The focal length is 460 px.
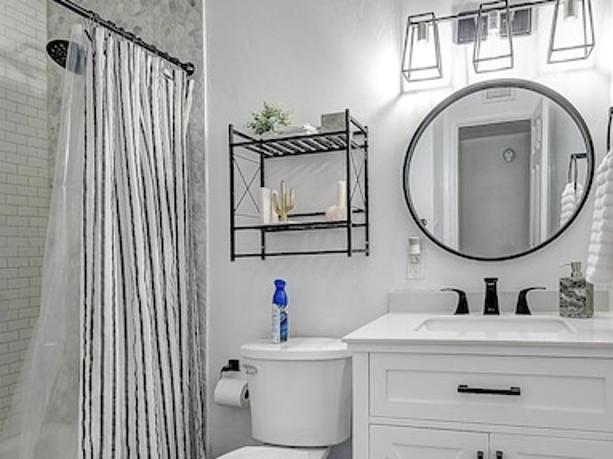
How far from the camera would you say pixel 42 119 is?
2.57m

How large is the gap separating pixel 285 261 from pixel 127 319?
26.1 inches

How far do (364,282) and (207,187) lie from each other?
87cm

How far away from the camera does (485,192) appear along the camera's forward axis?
173cm

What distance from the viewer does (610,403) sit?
1.00 metres

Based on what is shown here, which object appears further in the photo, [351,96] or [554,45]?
[351,96]

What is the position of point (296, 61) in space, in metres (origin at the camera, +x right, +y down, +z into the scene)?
(-0.02, -0.73, 2.10)

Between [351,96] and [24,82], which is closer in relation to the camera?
[351,96]

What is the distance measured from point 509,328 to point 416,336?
1.41 ft

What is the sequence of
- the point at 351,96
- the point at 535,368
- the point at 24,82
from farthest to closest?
1. the point at 24,82
2. the point at 351,96
3. the point at 535,368

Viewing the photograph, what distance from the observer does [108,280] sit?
166 cm

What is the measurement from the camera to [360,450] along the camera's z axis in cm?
124

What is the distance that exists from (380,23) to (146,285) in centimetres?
140

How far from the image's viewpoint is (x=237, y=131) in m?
2.11

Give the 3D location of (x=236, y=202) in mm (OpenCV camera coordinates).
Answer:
(-306, -117, 2192)

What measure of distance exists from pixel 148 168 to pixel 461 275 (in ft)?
4.18

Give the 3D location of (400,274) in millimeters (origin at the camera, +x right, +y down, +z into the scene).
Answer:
(398, 188, 1843)

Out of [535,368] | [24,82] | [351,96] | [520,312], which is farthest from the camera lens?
[24,82]

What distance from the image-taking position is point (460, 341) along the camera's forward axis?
3.76 feet

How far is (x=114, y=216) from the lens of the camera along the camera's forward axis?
67.8 inches

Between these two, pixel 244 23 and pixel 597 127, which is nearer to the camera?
pixel 597 127

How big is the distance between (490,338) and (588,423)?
1.03ft

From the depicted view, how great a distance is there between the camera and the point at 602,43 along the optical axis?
161 centimetres
